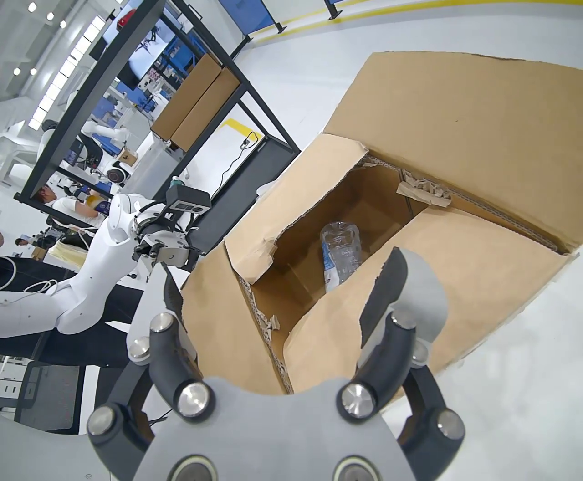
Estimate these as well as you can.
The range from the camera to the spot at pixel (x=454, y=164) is 18.3 centimeters.
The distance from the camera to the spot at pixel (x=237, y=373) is 24.0 centimeters.
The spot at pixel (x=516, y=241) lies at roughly 14.4 centimeters from the camera.
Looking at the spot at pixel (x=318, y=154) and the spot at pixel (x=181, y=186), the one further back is the spot at pixel (x=181, y=186).
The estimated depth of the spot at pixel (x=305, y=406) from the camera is 5.7 centimeters.
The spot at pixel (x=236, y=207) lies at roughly 102.8 centimeters from the camera.
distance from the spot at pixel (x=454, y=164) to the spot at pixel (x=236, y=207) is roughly 93.0 centimeters
